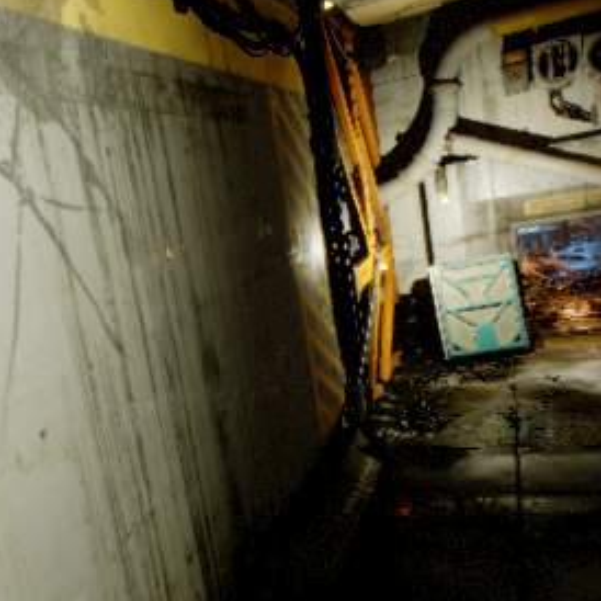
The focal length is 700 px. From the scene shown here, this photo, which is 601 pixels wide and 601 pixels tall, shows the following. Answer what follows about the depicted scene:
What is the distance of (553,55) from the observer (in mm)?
14845

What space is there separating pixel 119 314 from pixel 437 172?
1226cm

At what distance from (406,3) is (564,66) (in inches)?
125

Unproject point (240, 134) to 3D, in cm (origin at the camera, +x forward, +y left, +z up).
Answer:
(738, 68, 170)

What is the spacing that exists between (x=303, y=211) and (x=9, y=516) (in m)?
6.73

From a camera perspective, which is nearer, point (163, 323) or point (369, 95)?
point (163, 323)

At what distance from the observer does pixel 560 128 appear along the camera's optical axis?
15.5 metres

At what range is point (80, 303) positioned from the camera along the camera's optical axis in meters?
4.14

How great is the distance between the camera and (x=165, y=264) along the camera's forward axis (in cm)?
535

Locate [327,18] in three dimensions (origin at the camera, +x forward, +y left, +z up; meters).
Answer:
(11.99, -0.31, 4.53)

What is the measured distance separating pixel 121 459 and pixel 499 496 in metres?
6.11

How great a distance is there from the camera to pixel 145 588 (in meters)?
4.50

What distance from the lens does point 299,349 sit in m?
8.59

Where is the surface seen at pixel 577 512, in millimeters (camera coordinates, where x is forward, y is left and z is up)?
(8639, -2996, -2411)

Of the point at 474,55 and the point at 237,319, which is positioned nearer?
the point at 237,319

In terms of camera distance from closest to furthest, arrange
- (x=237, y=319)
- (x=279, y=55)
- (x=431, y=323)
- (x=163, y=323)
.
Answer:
(x=163, y=323), (x=237, y=319), (x=279, y=55), (x=431, y=323)

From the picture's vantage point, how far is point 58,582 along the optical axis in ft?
11.8

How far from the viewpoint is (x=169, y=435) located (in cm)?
509

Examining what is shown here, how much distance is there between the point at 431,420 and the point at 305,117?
539 cm

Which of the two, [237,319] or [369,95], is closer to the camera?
[237,319]

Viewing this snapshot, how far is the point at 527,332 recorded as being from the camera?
16653 millimetres

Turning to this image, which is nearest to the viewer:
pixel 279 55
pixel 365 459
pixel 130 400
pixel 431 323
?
pixel 130 400

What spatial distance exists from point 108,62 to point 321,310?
551 centimetres
